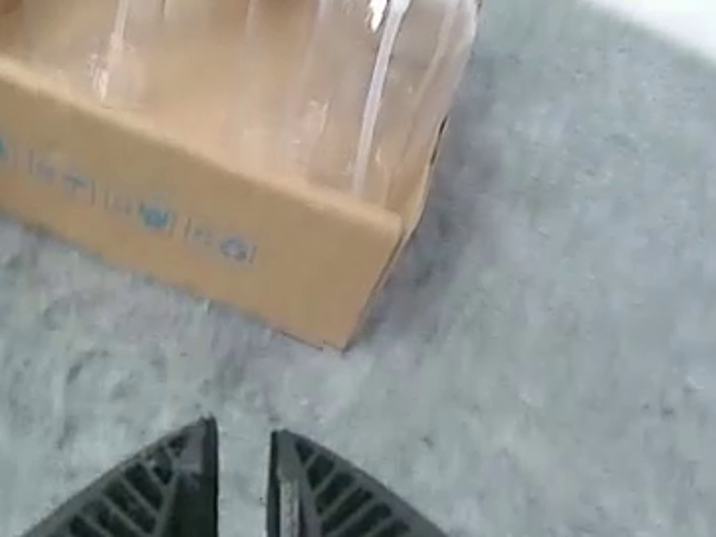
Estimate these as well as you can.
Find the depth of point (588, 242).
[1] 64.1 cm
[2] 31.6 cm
2
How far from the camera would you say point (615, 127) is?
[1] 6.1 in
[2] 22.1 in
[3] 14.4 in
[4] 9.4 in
3
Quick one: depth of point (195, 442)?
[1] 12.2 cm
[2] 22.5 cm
1
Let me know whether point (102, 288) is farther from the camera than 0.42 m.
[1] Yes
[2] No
2
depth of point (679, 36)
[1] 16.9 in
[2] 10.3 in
1
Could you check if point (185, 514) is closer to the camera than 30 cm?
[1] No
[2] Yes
2
